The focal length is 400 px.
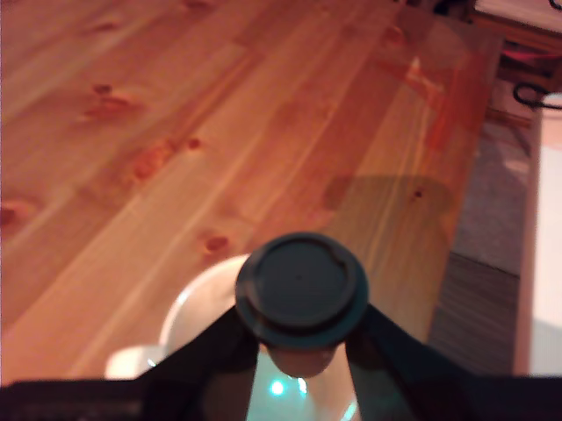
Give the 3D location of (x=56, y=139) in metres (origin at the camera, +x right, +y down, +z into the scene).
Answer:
(-0.184, -0.061, 0.324)

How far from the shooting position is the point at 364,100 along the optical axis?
1.278 feet

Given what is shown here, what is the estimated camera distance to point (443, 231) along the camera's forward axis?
0.301 metres

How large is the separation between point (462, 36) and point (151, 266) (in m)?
0.446

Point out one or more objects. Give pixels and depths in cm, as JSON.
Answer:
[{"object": "dark coffee capsule", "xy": [300, 290], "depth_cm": 10.2}]

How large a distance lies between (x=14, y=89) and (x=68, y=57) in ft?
0.201

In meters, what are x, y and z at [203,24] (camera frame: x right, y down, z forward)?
(-0.090, -0.214, 0.447)

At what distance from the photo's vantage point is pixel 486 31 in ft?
1.619

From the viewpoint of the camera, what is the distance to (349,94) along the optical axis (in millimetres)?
394

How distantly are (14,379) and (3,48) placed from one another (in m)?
0.333

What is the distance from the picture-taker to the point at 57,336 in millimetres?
232

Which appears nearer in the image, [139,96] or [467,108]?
[139,96]

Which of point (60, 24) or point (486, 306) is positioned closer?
point (60, 24)

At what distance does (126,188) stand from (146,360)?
0.562 ft

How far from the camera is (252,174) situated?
0.320 metres

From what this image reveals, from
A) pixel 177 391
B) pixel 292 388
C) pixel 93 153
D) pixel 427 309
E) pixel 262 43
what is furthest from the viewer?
pixel 262 43

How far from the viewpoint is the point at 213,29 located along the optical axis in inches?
17.40

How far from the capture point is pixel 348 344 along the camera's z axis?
0.113 meters
